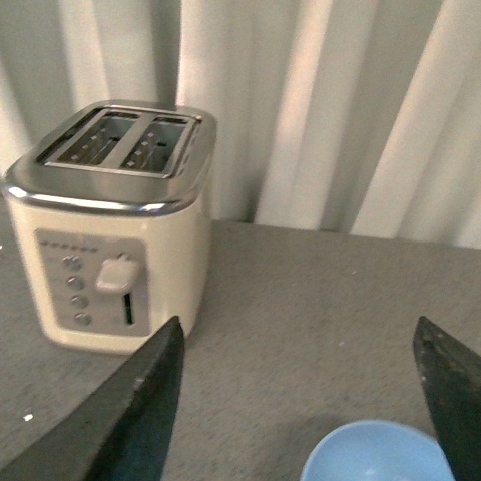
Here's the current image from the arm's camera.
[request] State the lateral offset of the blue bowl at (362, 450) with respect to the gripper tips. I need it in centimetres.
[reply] right 7.1 cm
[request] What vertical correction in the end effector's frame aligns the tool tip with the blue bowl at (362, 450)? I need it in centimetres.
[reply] down 21.2 cm
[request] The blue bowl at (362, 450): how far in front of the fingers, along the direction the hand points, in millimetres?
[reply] ~104 mm
